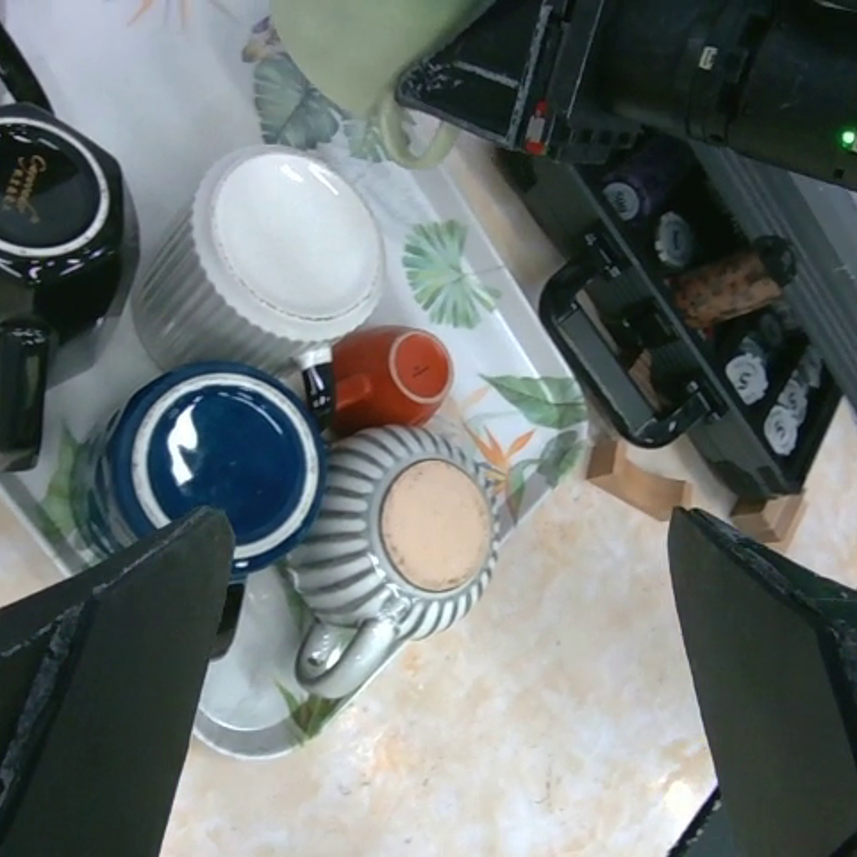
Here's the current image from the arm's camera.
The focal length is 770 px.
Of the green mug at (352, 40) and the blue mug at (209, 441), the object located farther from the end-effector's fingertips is the green mug.
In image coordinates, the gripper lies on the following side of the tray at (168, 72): right.
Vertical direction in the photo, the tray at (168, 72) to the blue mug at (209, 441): down.
